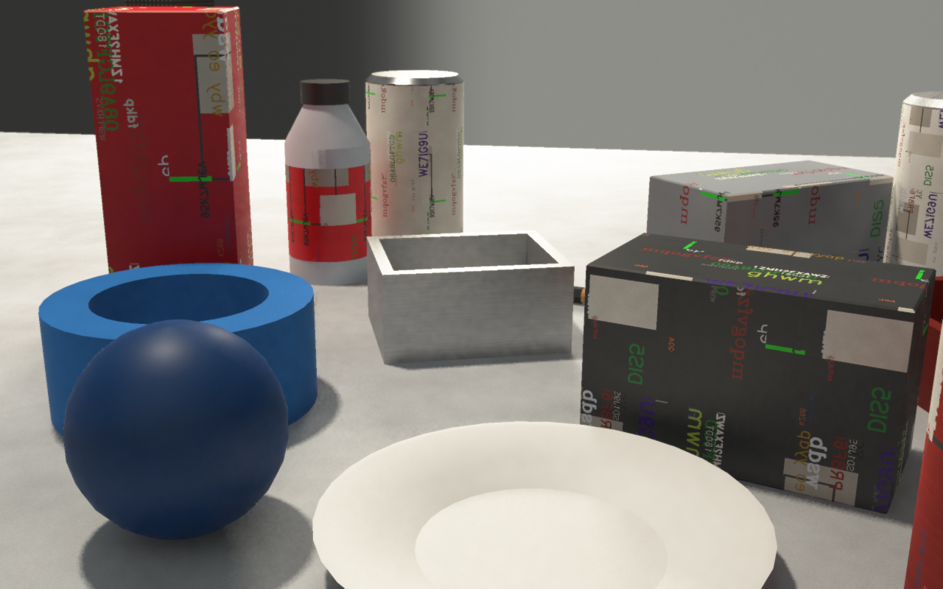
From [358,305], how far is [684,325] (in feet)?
0.855

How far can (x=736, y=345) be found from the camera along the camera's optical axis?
378 mm

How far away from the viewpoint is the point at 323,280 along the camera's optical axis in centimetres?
64.0

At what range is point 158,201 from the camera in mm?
514

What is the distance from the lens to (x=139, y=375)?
0.315 meters

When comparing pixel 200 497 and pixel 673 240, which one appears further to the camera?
pixel 673 240

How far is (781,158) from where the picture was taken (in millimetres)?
1130

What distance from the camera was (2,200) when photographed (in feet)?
2.901

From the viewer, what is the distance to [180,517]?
0.320 meters

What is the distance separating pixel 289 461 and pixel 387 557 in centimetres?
9.8

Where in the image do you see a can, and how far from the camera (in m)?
(415, 152), 0.676 m

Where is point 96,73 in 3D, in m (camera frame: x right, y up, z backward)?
(-0.179, 0.106, -0.493)

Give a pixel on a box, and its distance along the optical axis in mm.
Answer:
(170,135), 506 mm

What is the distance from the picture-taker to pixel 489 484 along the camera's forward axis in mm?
374

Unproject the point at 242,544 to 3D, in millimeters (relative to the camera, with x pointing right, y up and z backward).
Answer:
(-76, -83, -344)

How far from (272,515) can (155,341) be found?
3.12 inches

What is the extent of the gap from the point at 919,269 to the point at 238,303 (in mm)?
296

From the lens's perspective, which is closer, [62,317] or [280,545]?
[280,545]

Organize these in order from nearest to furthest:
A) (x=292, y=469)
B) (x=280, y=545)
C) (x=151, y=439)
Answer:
1. (x=151, y=439)
2. (x=280, y=545)
3. (x=292, y=469)
